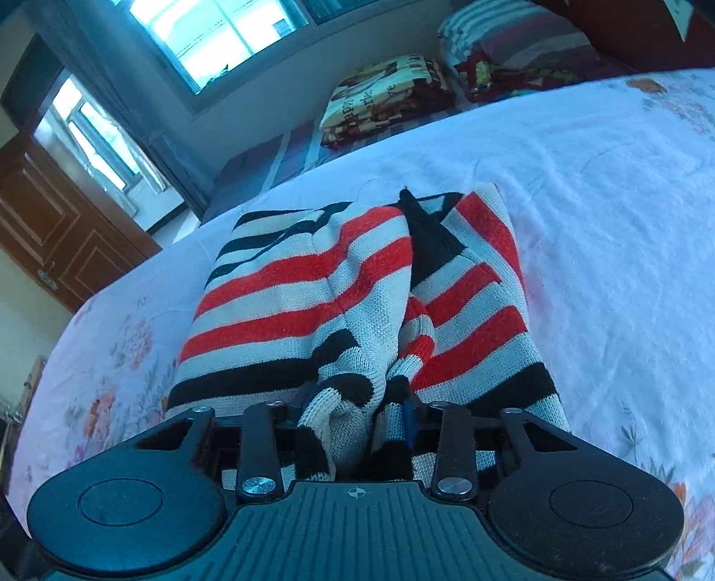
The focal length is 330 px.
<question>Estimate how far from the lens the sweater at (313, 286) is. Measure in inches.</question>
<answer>7.0 inches, roughly.</answer>
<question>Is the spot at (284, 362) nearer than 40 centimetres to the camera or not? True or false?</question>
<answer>true</answer>
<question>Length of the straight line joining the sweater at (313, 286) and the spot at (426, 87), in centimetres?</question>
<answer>About 106.0 centimetres.</answer>
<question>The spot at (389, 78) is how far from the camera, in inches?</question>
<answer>Close to 39.6 inches.</answer>
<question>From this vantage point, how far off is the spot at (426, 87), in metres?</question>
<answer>0.911 metres from the camera.</answer>
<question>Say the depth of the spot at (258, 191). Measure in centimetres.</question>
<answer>Approximately 123.6 centimetres.</answer>
